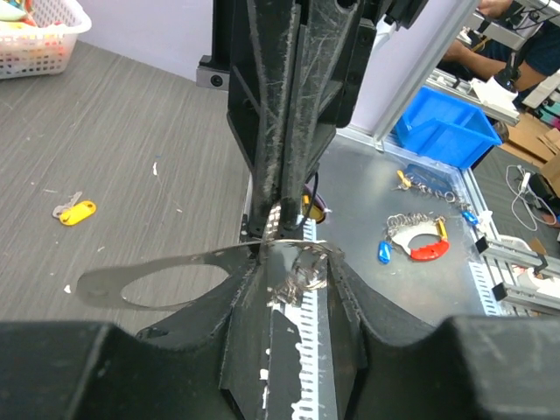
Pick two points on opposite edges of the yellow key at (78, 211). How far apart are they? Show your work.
Physical size ≈ 4.6 cm
Edge pixels: (62, 222), (93, 203)
Size in the image = sqrt((93 - 62)^2 + (222 - 203)^2) = 36 px
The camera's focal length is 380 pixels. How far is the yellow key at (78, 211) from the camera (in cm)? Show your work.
Depth = focal length * physical size / size in the image = 380 * 4.6 / 36 = 48.6 cm
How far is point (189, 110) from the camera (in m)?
0.731
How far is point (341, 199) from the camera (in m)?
0.737
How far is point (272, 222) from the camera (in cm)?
12.2
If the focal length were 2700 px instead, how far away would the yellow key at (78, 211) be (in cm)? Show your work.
Depth = focal length * physical size / size in the image = 2700 * 4.6 / 36 = 345.0 cm
